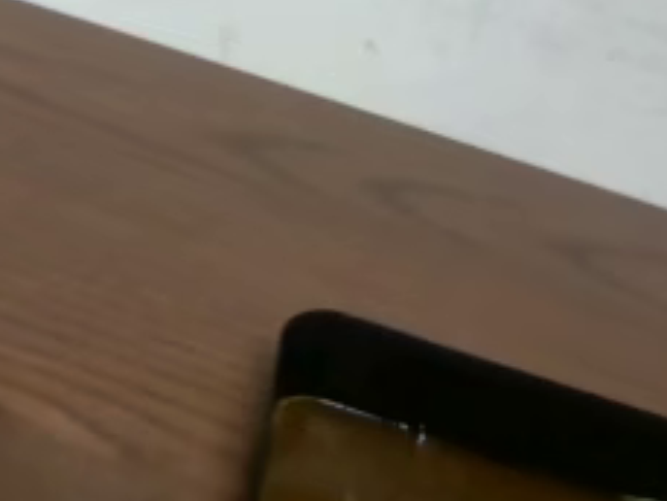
(1) Depth reading at the surface at column 211, row 356?
Solution: 37 centimeters
(2) Work out how far the surface at column 27, row 435 is from the surface at column 493, row 321.
Solution: 24 centimeters
(3) How far off is the surface at column 83, row 292 from whoever took this picture?
Solution: 38 centimeters
(4) What distance is there between the surface at column 514, row 120 and the surface at column 211, row 356?
Solution: 33 centimeters
